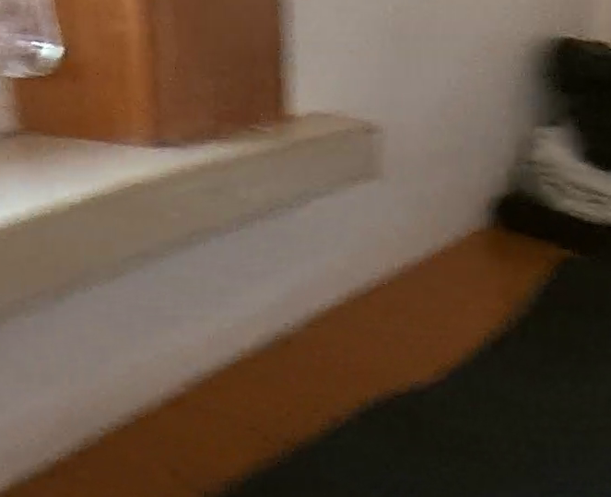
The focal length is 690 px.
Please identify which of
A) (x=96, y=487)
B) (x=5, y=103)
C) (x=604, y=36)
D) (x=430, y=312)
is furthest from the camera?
(x=604, y=36)

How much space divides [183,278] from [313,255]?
100 millimetres

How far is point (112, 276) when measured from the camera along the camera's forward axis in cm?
27.0

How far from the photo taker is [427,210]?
0.485 meters

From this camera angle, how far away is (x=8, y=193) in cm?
21.1

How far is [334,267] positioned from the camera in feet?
1.323

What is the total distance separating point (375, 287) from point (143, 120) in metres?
0.216

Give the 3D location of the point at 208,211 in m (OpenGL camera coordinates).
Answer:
(-0.035, 0.014, -0.252)

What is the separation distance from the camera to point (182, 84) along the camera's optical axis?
0.878ft

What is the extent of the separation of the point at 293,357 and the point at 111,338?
107 millimetres

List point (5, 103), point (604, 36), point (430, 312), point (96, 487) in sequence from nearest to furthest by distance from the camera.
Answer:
point (96, 487) → point (5, 103) → point (430, 312) → point (604, 36)

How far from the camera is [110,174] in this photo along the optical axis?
228 mm

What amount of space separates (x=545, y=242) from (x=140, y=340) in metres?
0.373

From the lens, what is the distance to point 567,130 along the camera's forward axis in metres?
0.605

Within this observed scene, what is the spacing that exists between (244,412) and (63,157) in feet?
0.450

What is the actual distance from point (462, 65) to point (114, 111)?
30.1 centimetres

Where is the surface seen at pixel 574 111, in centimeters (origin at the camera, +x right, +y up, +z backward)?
(25.3, 13.6, -60.5)

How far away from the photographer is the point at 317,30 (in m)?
0.359

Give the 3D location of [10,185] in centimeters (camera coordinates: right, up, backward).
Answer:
(-10.0, 2.4, -22.1)

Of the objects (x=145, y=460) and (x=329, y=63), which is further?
(x=329, y=63)

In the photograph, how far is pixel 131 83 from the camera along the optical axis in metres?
0.269

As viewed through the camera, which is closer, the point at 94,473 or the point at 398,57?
the point at 94,473

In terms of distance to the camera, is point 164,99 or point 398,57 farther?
point 398,57
